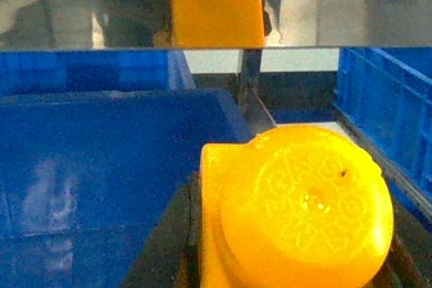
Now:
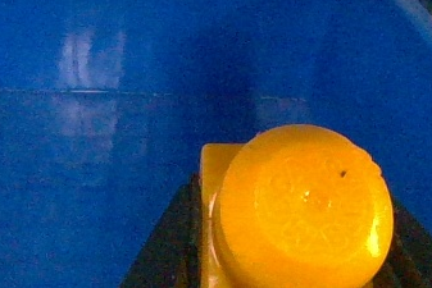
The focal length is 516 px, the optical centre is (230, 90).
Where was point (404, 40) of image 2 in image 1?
hidden
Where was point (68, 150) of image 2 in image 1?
out of view
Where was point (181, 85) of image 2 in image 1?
[102, 220]
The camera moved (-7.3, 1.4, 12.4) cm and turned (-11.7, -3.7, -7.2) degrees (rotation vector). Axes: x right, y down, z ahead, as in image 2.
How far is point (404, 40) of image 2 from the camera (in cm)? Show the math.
In image 1: hidden, so can't triangulate
Estimated depth: about 33.8 cm
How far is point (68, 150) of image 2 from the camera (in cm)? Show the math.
In image 1: out of view, so can't triangulate
Estimated depth: about 43.2 cm
